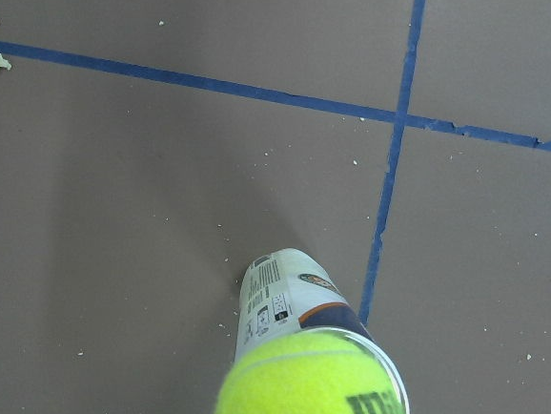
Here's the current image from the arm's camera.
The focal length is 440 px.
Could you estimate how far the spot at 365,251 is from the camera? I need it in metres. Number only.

0.393

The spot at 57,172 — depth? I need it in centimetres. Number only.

37.6

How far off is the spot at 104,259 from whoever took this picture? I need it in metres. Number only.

0.384

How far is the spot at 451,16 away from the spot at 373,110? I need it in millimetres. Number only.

104

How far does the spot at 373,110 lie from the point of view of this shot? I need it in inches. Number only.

15.0

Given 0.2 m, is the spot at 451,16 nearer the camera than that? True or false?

False

